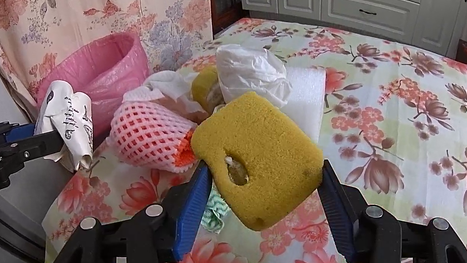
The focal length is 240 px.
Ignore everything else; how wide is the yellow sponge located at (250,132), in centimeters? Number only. 5.1
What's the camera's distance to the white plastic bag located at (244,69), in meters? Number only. 0.207
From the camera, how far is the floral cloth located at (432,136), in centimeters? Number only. 25.4
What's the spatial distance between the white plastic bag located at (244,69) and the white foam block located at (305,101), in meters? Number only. 0.071
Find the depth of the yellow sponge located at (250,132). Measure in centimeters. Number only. 11.9
